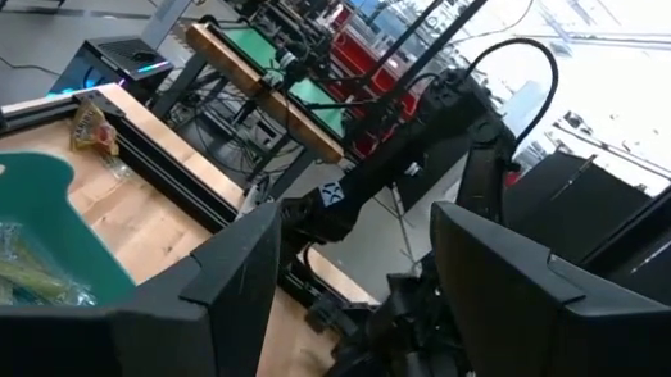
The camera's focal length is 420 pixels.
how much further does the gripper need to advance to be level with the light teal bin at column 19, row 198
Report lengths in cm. 24.8 centimetres
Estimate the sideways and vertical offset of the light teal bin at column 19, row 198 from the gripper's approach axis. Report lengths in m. Left by 0.295 metres, down by 0.118 metres
